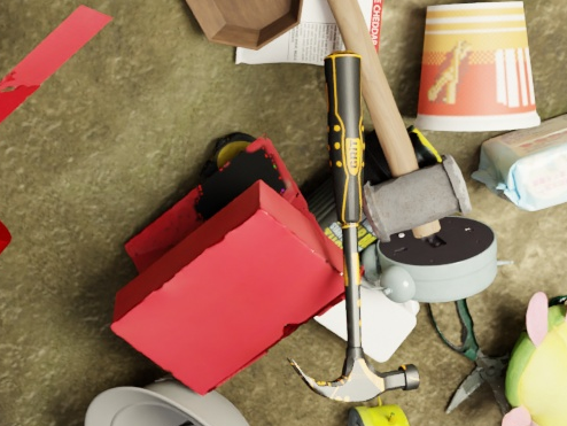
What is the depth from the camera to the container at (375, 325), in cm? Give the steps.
Edges: (327, 309), (393, 354)
Real size across the line of sight ≈ 8.7 cm
Apparent size = √((393 - 327)² + (354 - 309)²) = 80 px
Focal length ≈ 1050 px
Distance = focal length · real size / apparent size = 1050 · 8.7 / 80 = 114.2 cm
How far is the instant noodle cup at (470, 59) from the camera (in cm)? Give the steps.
Edges: (475, 2), (475, 132)
Real size across the line of sight ≈ 13.1 cm
Apparent size = 132 - 2 = 130 px
Distance = focal length · real size / apparent size = 1050 · 13.1 / 130 = 105.8 cm
